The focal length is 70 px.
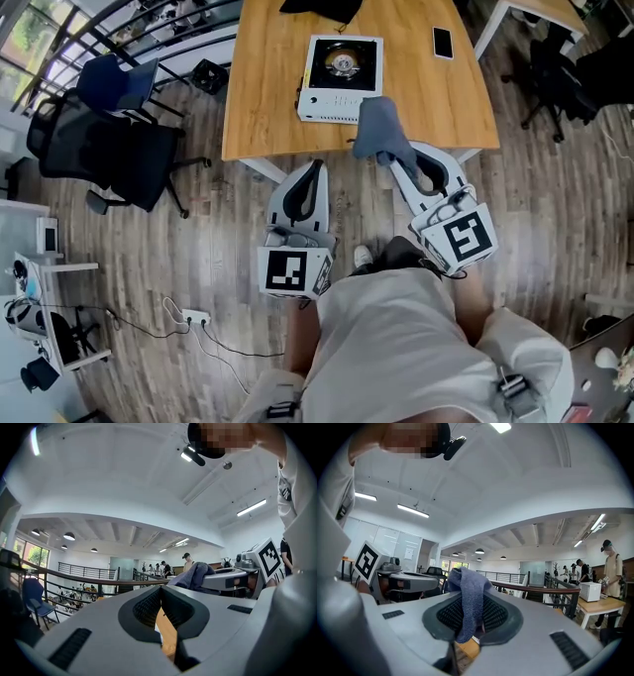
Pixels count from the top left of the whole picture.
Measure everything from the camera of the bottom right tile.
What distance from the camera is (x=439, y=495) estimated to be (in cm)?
229.2

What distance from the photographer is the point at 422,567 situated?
4.799 metres

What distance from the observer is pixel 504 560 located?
672.4 cm

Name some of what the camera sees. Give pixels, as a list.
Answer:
- blue-grey cloth [468, 596]

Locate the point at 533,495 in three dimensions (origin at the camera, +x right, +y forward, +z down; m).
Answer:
(1.196, 1.087, -1.194)

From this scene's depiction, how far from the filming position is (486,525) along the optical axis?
1828 millimetres

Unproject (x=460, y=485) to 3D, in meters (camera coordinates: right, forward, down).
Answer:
(-0.507, 1.953, -2.261)

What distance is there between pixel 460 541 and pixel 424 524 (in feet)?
7.267

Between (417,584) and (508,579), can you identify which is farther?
(508,579)

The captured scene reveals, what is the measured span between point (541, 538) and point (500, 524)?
4.817m

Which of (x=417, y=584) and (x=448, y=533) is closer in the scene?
(x=417, y=584)

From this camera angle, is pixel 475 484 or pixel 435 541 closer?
pixel 475 484

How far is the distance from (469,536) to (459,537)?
55.6 centimetres

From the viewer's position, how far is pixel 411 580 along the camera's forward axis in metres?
0.113

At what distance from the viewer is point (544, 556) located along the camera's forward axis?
4.504 meters

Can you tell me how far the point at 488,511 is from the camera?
1.908 metres

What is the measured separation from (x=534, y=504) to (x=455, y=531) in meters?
2.895

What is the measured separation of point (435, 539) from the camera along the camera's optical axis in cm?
351.9
